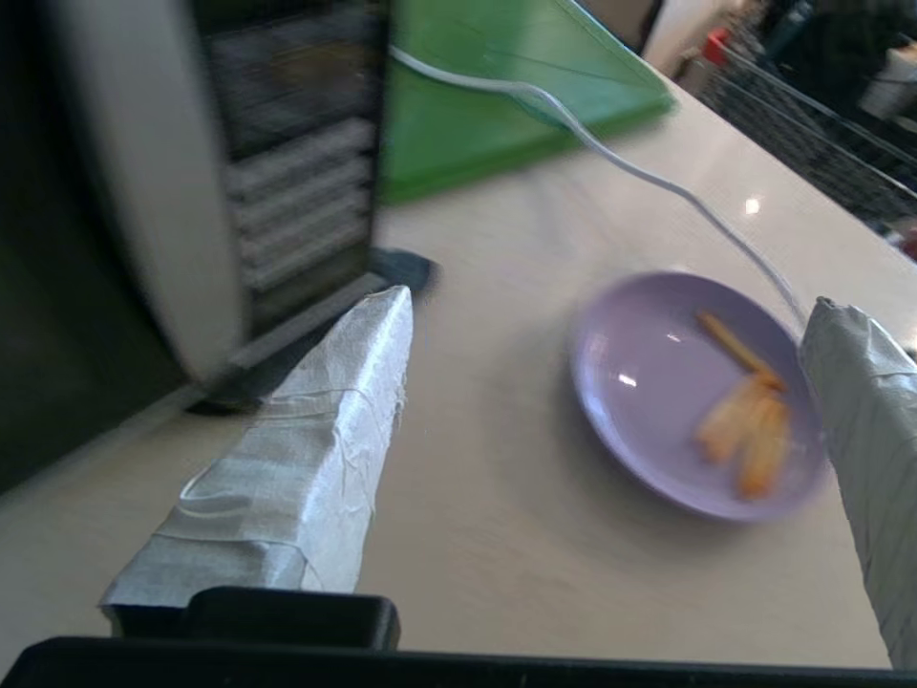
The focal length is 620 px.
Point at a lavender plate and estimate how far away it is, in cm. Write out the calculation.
Location: (691, 393)
Edges: (655, 272), (733, 521)
Apparent size = sqrt((733 - 655)^2 + (521 - 272)^2) = 261 px
True size: about 19.4 cm
Depth = focal length * true size / apparent size = 620 * 19.4 / 261 = 46.1 cm
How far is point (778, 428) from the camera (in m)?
0.451
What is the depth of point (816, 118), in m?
1.017
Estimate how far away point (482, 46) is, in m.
0.587
